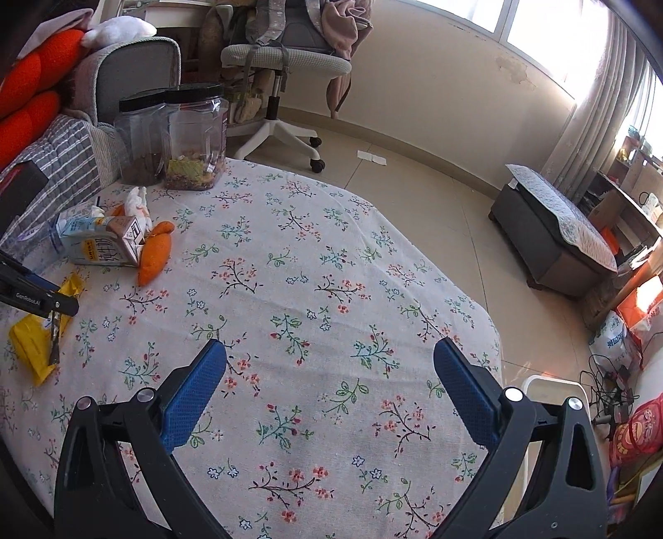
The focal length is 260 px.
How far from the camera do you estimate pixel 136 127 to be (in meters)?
0.258

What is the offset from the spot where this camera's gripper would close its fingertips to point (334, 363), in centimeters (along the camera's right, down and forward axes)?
(0.1, 4.4, 8.4)

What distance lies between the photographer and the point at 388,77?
48.18 inches

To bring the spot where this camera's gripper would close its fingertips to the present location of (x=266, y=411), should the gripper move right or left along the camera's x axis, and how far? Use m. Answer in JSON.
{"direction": "left", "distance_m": 0.052}

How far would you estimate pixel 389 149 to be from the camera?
153.4cm

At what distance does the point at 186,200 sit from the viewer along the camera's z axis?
321 mm

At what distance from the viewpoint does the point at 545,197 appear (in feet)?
2.580

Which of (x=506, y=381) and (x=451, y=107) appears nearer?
(x=506, y=381)

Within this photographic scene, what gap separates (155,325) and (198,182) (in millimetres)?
240

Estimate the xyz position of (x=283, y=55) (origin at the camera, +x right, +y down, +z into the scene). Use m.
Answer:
(-0.156, -0.689, 0.590)

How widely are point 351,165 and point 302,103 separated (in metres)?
0.771

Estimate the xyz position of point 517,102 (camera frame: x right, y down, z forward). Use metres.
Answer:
(1.176, -1.068, 1.022)

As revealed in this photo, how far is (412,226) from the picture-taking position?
0.922 meters

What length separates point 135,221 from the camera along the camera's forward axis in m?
0.210

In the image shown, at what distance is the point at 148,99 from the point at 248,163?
22.9 centimetres

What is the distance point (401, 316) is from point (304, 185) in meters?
0.266

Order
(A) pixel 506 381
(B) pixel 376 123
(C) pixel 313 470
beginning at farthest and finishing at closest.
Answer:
(B) pixel 376 123, (A) pixel 506 381, (C) pixel 313 470

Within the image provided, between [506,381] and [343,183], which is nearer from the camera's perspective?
[506,381]

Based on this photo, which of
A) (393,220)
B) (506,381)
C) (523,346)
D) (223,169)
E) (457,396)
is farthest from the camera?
(393,220)

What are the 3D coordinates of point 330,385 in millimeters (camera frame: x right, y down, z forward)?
(-1, 95, 197)

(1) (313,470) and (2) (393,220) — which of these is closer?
(1) (313,470)

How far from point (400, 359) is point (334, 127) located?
1672 millimetres

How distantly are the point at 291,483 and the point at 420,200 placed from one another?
1165 mm

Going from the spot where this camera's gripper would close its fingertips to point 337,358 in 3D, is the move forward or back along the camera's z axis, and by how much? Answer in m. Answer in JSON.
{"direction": "forward", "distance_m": 0.087}

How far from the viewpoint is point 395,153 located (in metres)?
1.509

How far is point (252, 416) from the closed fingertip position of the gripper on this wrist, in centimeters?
10.6

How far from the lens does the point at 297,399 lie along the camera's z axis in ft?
0.610
